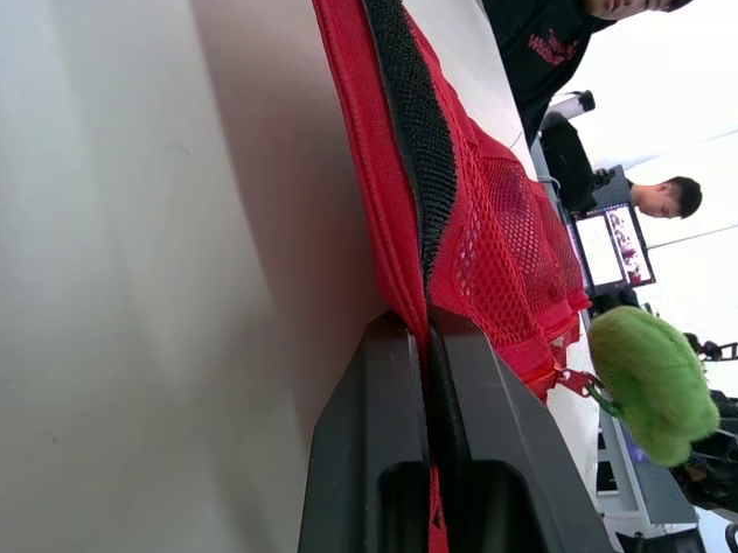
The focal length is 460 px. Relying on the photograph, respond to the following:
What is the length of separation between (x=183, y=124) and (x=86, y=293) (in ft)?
0.146

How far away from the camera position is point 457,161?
106 mm

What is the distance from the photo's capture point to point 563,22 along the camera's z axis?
0.961 m

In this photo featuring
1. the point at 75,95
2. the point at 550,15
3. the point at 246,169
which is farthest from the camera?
the point at 550,15

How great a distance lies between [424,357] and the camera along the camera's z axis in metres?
0.077

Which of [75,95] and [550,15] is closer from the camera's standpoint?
[75,95]

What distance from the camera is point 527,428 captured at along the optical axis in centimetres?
6.2

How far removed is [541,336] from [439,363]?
8.6cm

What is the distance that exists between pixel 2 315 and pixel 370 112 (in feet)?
0.231

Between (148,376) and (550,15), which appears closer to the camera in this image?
(148,376)

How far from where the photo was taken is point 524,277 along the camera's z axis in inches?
6.45

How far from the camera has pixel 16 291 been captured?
6.7cm

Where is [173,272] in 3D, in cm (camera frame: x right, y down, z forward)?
(-3.7, -0.1, 8.7)

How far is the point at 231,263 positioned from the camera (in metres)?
0.097

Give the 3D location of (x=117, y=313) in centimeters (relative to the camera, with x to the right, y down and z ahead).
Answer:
(-4.2, 0.6, 7.7)

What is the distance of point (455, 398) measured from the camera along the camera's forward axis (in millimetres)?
65

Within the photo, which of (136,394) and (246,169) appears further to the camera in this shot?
(246,169)

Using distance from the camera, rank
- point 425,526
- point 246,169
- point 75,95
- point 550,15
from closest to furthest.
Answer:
1. point 425,526
2. point 75,95
3. point 246,169
4. point 550,15

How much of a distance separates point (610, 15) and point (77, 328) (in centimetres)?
118.8

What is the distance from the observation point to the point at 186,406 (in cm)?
8.0

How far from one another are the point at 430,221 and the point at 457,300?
2.7cm

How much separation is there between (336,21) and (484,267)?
68 mm

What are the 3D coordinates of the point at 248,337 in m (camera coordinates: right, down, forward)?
(-0.024, 0.013, 0.093)
